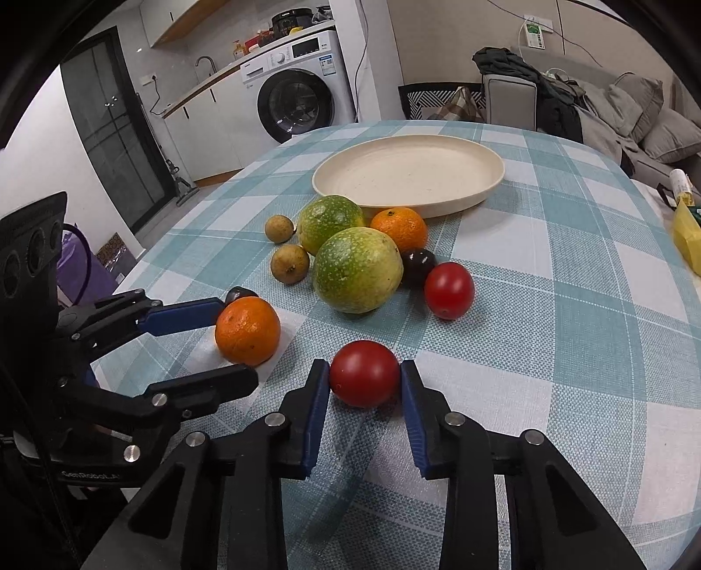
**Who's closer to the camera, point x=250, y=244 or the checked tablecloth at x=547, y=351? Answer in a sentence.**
Depth-wise, of point x=250, y=244 and the checked tablecloth at x=547, y=351, the nearer is the checked tablecloth at x=547, y=351.

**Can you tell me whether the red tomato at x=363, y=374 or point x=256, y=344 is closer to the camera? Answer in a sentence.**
Checking the red tomato at x=363, y=374 against point x=256, y=344, the one with less depth is the red tomato at x=363, y=374.

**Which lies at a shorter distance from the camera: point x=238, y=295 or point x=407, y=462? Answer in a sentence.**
Looking at point x=238, y=295 and point x=407, y=462, the camera sits closer to point x=407, y=462.

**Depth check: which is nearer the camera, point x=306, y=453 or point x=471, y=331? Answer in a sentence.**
Of point x=471, y=331 and point x=306, y=453, the one nearer the lens is point x=306, y=453.

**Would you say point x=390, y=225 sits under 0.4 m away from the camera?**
Yes

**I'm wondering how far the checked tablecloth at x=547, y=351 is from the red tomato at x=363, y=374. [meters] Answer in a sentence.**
distance from the red tomato at x=363, y=374 to the checked tablecloth at x=547, y=351 is roughly 0.104 m

